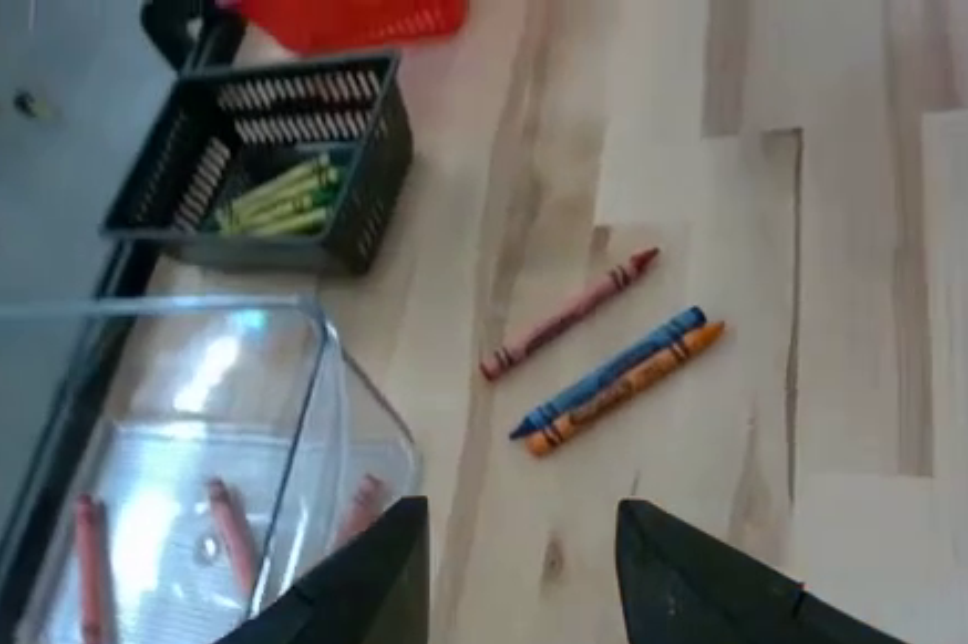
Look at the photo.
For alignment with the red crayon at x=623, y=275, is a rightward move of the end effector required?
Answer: Yes.
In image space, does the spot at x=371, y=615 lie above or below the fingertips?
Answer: Below.
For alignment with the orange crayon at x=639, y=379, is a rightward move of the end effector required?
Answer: Yes.
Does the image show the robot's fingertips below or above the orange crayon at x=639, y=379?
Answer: Below.
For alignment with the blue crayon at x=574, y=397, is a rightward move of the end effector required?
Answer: Yes.
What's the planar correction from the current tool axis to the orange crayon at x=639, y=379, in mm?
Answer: 60 mm to the right, then 33 mm down.
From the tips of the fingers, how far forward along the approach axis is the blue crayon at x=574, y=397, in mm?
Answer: 181 mm.
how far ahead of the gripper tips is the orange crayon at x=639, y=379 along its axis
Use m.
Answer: 0.176 m.
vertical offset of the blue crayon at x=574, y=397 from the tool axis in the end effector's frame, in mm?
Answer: 42 mm down.
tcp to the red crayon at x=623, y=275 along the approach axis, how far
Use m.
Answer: 0.212 m.
